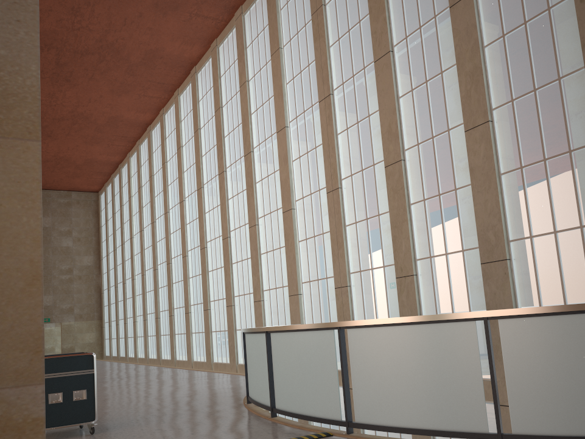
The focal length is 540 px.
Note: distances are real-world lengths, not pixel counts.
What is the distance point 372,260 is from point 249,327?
9.87 metres

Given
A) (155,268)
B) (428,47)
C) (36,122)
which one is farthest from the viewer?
(155,268)

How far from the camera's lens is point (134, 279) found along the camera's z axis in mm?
44262

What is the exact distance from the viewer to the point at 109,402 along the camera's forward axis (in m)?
14.9

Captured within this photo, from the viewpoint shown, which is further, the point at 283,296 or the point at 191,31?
the point at 191,31

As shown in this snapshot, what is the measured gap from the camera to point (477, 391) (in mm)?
6926

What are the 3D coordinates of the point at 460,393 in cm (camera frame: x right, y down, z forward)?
(224, 232, 705)

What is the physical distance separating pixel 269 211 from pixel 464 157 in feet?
36.7

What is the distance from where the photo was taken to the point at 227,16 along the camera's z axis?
27.8 metres

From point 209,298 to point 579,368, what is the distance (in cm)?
2500

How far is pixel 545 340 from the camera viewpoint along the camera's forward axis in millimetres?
6603

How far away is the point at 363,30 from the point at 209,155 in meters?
14.2

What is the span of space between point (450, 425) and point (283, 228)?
53.2 ft

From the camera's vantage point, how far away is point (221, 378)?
1960 cm

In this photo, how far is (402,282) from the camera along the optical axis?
16161mm

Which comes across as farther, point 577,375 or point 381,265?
point 381,265

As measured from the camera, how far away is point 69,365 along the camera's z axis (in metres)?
10.00

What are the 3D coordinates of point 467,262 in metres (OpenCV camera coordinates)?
(4.63, 1.15, 14.25)

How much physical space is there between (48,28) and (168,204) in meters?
13.1

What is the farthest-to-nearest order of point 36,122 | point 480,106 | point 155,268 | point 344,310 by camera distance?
1. point 155,268
2. point 344,310
3. point 480,106
4. point 36,122

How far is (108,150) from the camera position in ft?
149

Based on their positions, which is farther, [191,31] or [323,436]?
[191,31]

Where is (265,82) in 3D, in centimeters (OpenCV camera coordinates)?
(-124, -618, 2482)
